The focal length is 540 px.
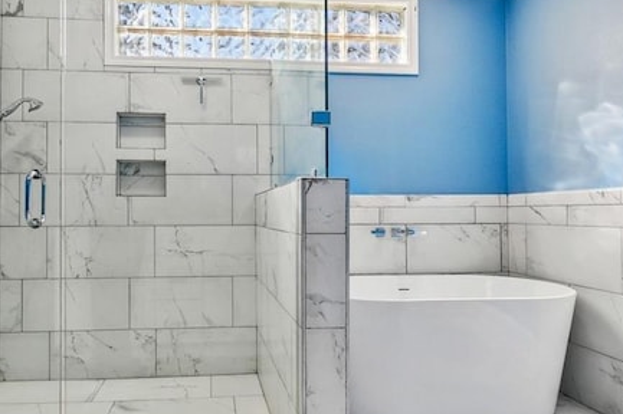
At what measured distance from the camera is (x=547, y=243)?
10.1 ft

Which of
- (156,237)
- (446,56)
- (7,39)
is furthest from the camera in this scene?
(446,56)

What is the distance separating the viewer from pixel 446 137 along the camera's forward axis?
3.45 m

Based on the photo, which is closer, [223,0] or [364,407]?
[364,407]

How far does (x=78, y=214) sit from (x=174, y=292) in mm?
645

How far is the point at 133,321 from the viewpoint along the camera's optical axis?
9.25 ft

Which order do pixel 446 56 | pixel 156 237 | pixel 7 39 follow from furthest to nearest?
pixel 446 56, pixel 156 237, pixel 7 39

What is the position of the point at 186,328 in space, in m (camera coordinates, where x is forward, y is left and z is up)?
(2.89, 0.67, -0.65)

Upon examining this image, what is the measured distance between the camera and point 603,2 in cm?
272

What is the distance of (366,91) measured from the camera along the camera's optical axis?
337 centimetres

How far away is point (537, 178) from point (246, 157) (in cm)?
167

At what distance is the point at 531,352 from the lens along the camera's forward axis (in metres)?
2.42

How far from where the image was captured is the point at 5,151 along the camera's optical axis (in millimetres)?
2364

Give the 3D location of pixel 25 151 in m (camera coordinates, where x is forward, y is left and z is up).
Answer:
(2.40, 1.31, 0.25)

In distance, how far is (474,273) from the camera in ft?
11.3

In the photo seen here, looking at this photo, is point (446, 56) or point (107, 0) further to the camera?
point (446, 56)

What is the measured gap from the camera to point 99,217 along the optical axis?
109 inches

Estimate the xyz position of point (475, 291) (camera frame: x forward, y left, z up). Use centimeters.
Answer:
(321, -94, -48)

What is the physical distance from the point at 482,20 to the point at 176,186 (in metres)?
2.18

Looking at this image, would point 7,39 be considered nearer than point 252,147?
Yes

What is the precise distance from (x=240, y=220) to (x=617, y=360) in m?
1.92

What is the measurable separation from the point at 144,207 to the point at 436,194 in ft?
5.77

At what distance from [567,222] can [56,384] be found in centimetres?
269
